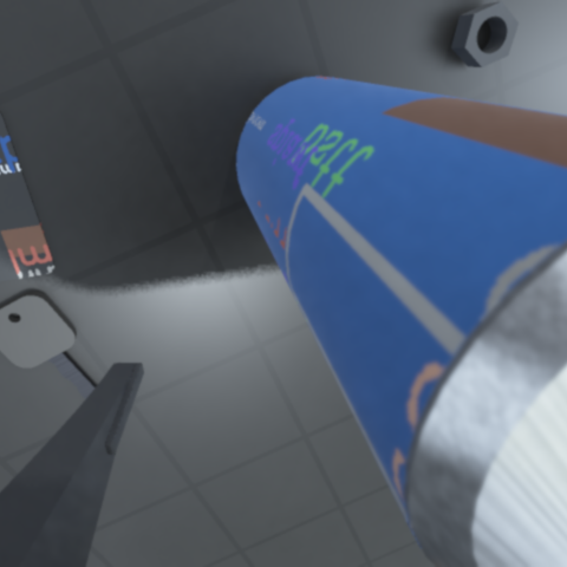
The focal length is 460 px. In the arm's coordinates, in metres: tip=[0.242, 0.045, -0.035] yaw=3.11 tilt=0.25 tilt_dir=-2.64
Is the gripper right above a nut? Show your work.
Nut: pixel (497, 34)
Spot straight below the gripper: (250, 286)
Offset right in the picture ≈ 0.081 m
Offset up in the picture ≈ 0.087 m
Picture right, in the arm's axes = (cos(yaw), sin(yaw)) = (cos(3.11), sin(3.11)) = (-1.000, 0.032)
Picture up, in the arm's axes = (-sin(yaw), cos(yaw)) = (-0.032, -1.000)
Move = offset right · picture right + offset up · picture up = 0.081 · (-1.000, 0.032) + 0.087 · (-0.032, -1.000) = (-0.084, -0.084) m
New position = tip + move = (0.242, 0.045) + (-0.084, -0.084) = (0.158, -0.039) m
Distance to move = √((-0.084)² + (-0.084)²) = 0.119 m
Lined up (within 0.02 m)? 0.119 ≥ 0.02, so no
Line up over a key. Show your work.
Key: pixel (36, 337)
Spot straight below the gripper: (250, 286)
Offset right in the picture ≈ -0.079 m
Offset up in the picture ≈ -0.011 m
Picture right, in the arm's axes = (cos(yaw), sin(yaw)) = (cos(3.11), sin(3.11)) = (-1.000, 0.032)
Picture up, in the arm's axes = (-sin(yaw), cos(yaw)) = (-0.032, -1.000)
Move = offset right · picture right + offset up · picture up = -0.079 · (-1.000, 0.032) + (-0.011) · (-0.032, -1.000) = (0.079, 0.008) m
New position = tip + move = (0.242, 0.045) + (0.079, 0.008) = (0.321, 0.053) m
Distance to move = √(0.079² + 0.008²) = 0.079 m
Lined up already (within 0.02 m)? 0.079 ≥ 0.02, so no
